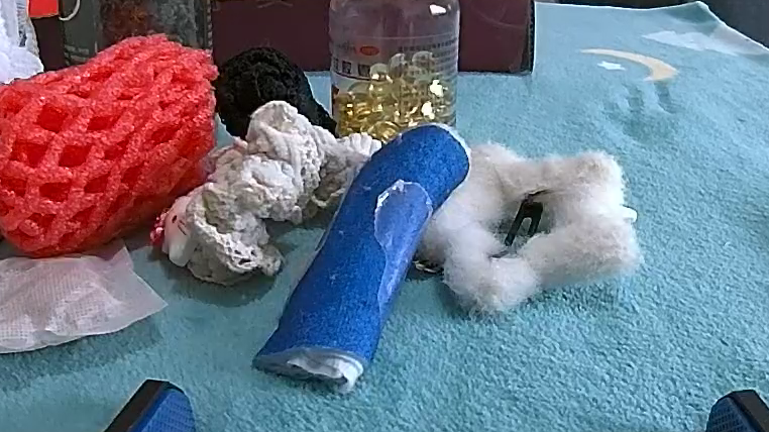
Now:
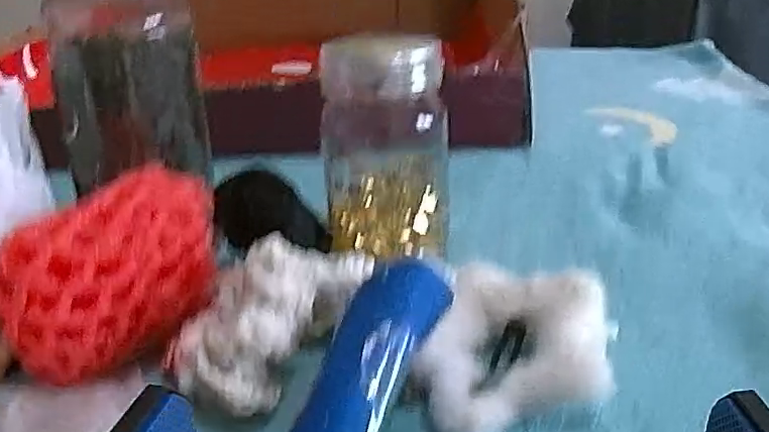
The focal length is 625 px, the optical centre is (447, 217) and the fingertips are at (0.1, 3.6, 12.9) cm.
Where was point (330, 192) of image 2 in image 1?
[335, 86]
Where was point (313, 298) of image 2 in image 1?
[320, 163]
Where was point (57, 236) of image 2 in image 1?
[49, 90]
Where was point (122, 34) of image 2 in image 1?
out of view
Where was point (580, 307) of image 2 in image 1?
[599, 187]
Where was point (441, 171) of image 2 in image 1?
[450, 68]
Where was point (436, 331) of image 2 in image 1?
[450, 203]
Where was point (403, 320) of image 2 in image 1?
[417, 182]
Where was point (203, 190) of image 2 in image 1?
[207, 61]
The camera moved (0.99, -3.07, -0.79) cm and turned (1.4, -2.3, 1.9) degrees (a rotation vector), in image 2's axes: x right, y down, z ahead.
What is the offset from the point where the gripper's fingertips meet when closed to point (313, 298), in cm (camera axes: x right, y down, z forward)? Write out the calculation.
In image 1: (320, 163)
Lens distortion: small
Without the rotation = (320, 163) rotated by (-1.4, 2.3, -1.9) degrees = (345, 182)
Parallax in y = 182 − 298 = -116 px
Pixels from centre = 182 − 217 = -35 px
Depth = (focal length × move down − pixels from centre × move ahead) / parallax = (625 × (-3.07) − (-35) × (-0.79)) / (-116) = (-1918.75 − 27.65) / (-116) = -1946.4 / (-116) = 16.8 cm
Right of the camera = (x − centre x) × depth / focal length = (313 − 447) × 16.8 / 625 = -3.6 cm
Down from the camera = (y − centre y) × depth / focal length = (298 − 217) × 16.8 / 625 = 2.2 cm
From the fingertips = (right, down, depth) − fingertips = (-3.6, 2.2, 16.8) − (0.1, 3.6, 12.9) = (-3.7, -1.4, 3.9) cm
Would the fingertips close on that exact spot? no
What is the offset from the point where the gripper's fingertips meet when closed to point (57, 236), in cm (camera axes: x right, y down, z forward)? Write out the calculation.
In image 1: (49, 90)
Lens distortion: too large to triangulate
Depth ≈ 14.4 cm
Right of the camera ≈ -10.5 cm
Down from the camera ≈ 0.5 cm
From the fingertips = (right, down, depth) − fingertips = (-10.5, 0.5, 14.4) − (0.1, 3.6, 12.9) = (-10.6, -3.1, 1.5) cm
Would the fingertips close on that exact spot? no
